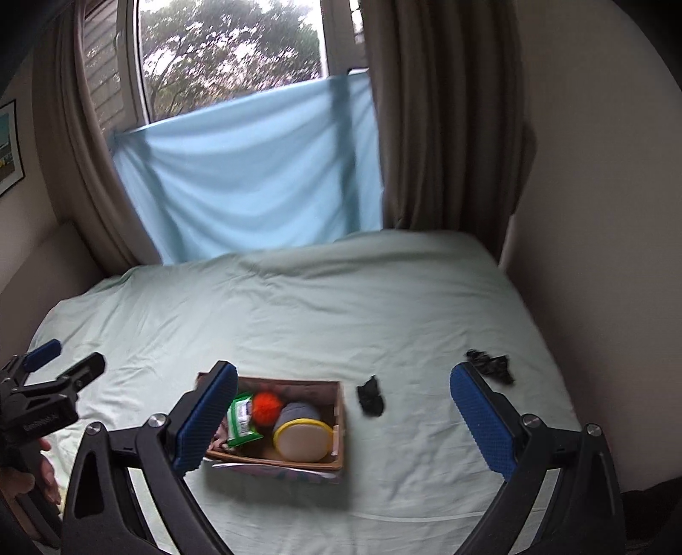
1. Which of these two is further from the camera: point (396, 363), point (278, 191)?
point (278, 191)
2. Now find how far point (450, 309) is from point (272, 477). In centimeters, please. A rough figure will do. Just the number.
57
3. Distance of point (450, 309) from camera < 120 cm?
Yes.
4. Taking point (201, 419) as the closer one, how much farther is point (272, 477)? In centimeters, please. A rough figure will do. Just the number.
31
